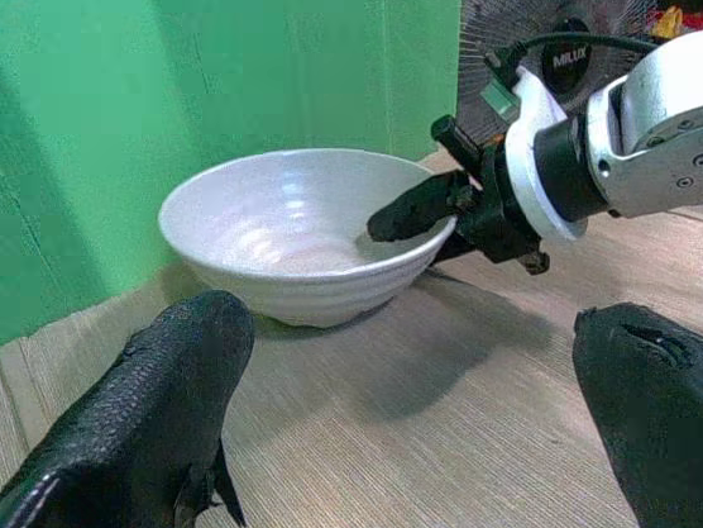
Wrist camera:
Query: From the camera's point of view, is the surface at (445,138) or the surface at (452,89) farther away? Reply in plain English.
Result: The surface at (452,89) lies farther out.
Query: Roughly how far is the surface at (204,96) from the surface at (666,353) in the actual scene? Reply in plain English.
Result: ~305 mm
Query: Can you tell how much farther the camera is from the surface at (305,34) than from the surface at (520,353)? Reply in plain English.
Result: Depth difference is 92 mm.
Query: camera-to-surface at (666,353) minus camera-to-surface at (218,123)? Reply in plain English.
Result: -260 mm, approximately.
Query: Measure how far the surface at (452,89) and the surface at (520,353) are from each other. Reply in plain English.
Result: Close to 291 mm.
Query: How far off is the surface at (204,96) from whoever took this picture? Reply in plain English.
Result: 320 mm.
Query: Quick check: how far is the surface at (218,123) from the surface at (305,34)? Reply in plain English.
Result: Estimated: 85 mm.
